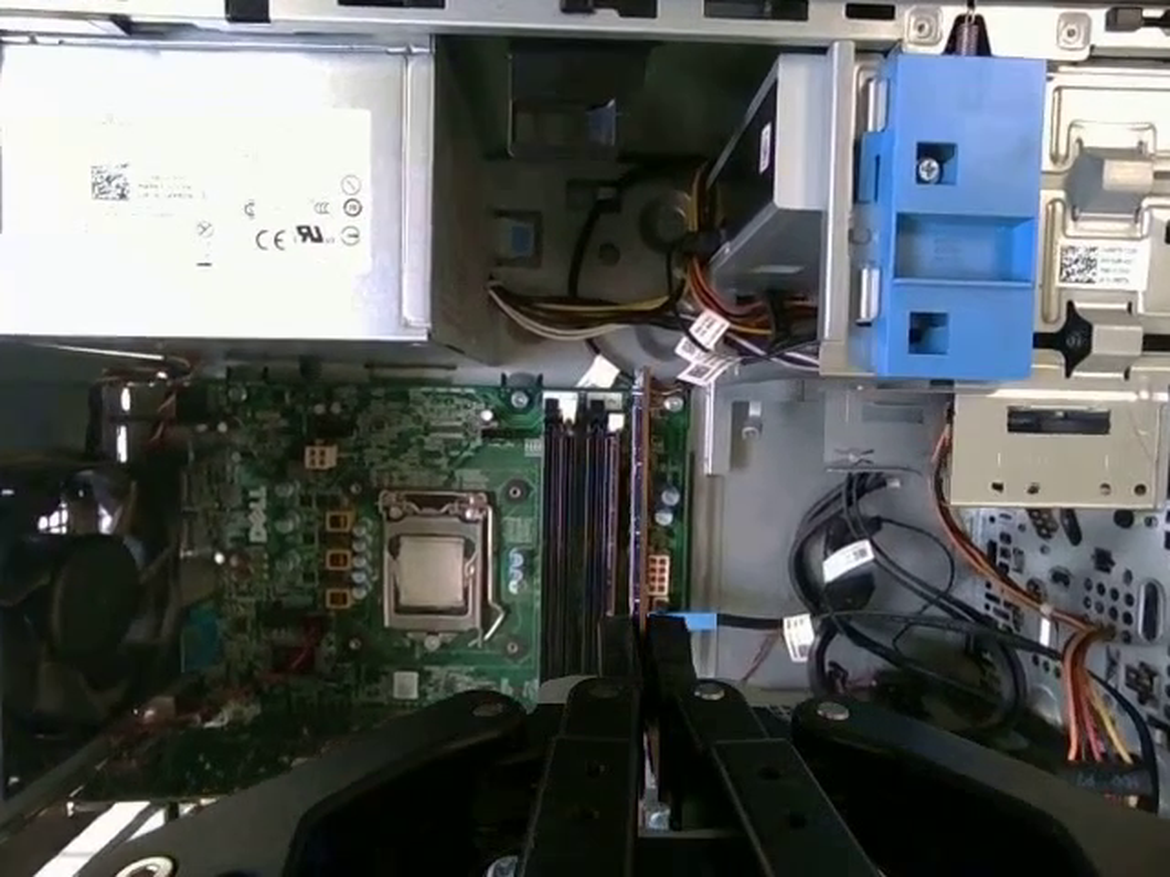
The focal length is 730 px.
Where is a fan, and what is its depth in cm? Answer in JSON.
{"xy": [83, 605], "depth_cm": 23.8}
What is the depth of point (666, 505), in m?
0.34
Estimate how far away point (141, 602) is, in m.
0.27
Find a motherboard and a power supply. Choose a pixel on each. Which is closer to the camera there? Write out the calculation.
Motherboard: pixel (368, 475), depth ≈ 34.0 cm
Power supply: pixel (200, 190), depth ≈ 19.2 cm
Depths: 19.2 < 34.0
Closer: power supply
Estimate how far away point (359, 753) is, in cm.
9.6
